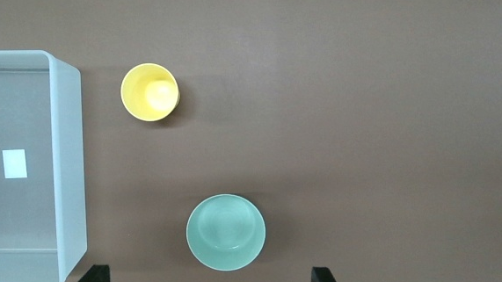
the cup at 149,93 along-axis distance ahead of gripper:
37.6cm.
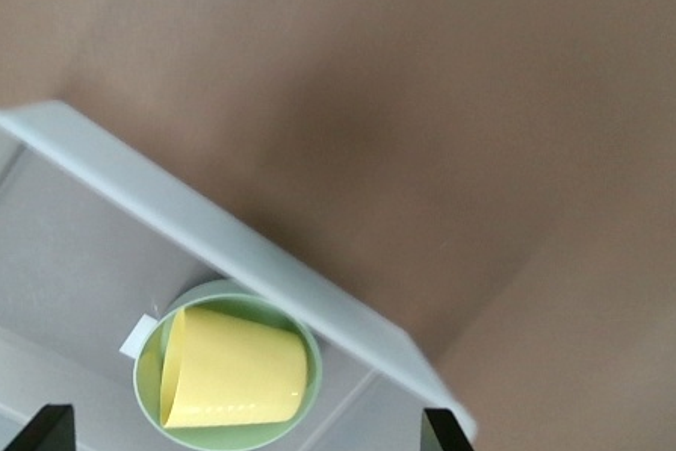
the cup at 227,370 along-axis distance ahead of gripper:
17.4cm.
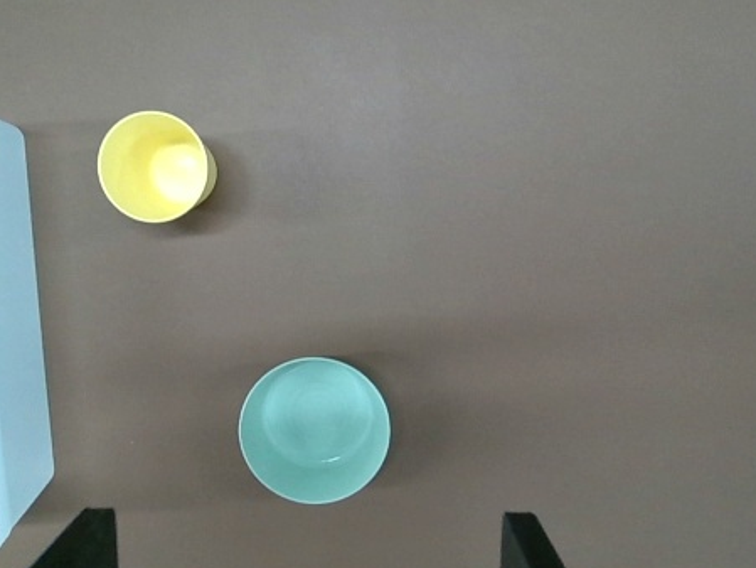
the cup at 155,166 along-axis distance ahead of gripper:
37.3cm.
